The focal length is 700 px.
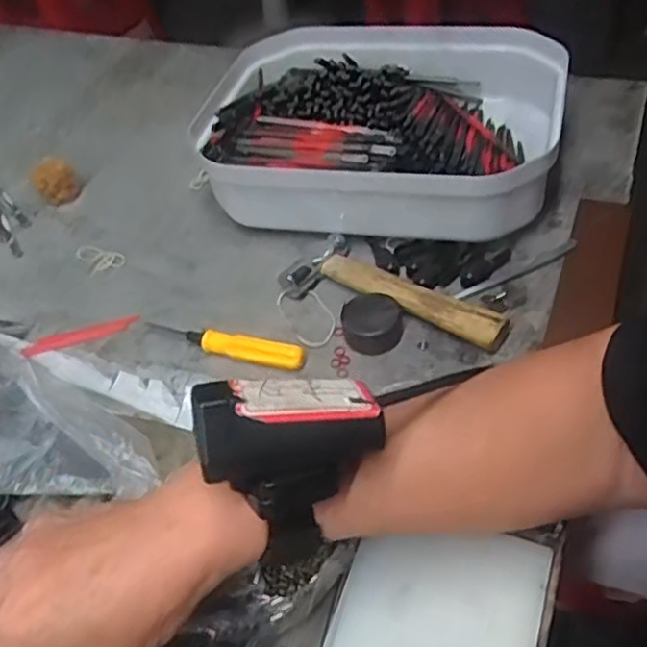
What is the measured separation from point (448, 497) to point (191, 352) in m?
0.237

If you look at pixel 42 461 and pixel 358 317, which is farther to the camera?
pixel 358 317

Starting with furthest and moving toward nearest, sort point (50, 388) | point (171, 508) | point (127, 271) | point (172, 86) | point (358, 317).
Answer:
point (172, 86), point (127, 271), point (358, 317), point (50, 388), point (171, 508)

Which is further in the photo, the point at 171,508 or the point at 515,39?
the point at 515,39

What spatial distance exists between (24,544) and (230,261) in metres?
0.276

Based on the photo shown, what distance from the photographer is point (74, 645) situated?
274mm

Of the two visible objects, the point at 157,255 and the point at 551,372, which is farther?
the point at 157,255

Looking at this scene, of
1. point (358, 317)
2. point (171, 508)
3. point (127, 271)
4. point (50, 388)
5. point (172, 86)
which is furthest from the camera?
point (172, 86)

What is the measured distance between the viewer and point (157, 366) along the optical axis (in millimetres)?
472

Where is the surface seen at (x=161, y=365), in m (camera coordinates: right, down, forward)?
(-0.108, 0.028, 0.471)

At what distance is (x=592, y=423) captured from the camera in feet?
0.935

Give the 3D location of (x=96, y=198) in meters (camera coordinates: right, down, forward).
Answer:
(-0.197, -0.109, 0.624)

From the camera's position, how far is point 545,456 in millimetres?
286

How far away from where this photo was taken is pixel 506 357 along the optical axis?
432 millimetres

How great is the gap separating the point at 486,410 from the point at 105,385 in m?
0.273

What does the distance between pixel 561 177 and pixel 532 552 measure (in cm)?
32.6

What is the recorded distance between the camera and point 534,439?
287 mm

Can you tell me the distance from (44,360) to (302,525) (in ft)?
0.925

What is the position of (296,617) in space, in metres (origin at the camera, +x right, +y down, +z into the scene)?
(-0.013, 0.140, 0.330)

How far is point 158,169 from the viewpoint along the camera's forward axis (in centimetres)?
65.1

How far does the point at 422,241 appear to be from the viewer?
1.685 ft

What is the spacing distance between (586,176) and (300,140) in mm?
232

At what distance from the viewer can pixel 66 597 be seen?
0.898 ft
